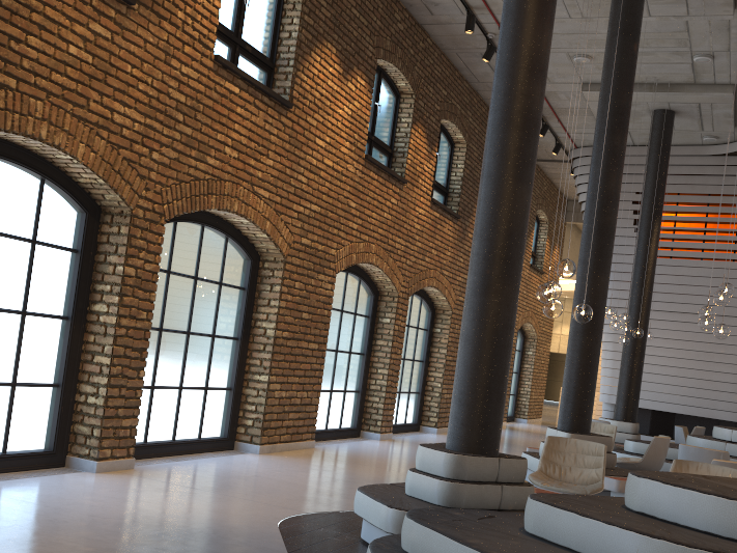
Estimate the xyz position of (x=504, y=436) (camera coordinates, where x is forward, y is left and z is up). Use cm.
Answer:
(1792, -268, -315)

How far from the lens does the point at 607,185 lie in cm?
1052

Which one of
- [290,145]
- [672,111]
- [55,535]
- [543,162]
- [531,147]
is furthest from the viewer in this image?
[543,162]

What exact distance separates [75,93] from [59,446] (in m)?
2.89

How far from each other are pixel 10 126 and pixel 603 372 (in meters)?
15.0

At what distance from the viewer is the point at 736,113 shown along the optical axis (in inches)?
624

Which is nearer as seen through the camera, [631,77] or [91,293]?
[91,293]

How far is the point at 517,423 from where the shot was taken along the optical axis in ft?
74.6

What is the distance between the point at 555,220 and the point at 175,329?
16.6 metres

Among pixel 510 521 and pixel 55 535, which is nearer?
pixel 510 521

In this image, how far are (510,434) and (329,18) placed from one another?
10.6m

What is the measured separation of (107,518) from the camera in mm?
5902

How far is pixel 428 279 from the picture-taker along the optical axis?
15.1m

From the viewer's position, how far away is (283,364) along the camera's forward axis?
415 inches

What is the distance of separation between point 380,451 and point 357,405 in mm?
1651

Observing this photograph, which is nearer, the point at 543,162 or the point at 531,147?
the point at 531,147

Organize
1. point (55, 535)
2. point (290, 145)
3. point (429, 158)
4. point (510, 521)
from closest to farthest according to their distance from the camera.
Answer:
point (510, 521) → point (55, 535) → point (290, 145) → point (429, 158)

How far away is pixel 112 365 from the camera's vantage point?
7664 mm

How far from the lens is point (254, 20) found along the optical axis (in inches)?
388

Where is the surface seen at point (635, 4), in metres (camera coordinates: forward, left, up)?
(10.70, -3.06, 3.10)

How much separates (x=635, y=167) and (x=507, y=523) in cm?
1536

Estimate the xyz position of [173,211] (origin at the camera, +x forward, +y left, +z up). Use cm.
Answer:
(829, 176, 59)

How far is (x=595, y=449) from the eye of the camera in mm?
8326
